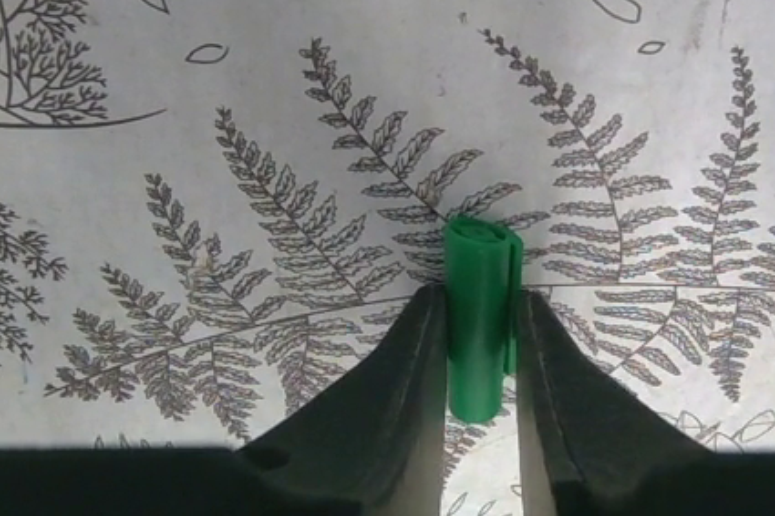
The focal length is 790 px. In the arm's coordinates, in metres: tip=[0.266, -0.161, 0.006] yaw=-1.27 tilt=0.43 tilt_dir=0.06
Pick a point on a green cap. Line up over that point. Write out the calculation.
Green cap: at (484, 248)
Going straight down, the gripper lands at: (484, 305)
Error right in the picture ~ -0.001 m
Error up in the picture ~ 0.015 m
Picture right, in the arm's axes = (cos(yaw), sin(yaw)) = (cos(-1.27), sin(-1.27)) = (0.296, -0.955)
Picture up, in the arm's axes = (-sin(yaw), cos(yaw)) = (0.955, 0.296)
Move = error right * picture right + error up * picture up = -0.001 * (0.296, -0.955) + 0.015 * (0.955, 0.296) = (0.014, 0.005) m
New position = tip + move = (0.266, -0.161) + (0.014, 0.005) = (0.280, -0.156) m
Length of the move = sqrt(0.014**2 + 0.005**2) = 0.015 m
Already lined up (within 0.02 m)? 0.015 < 0.02, so yes
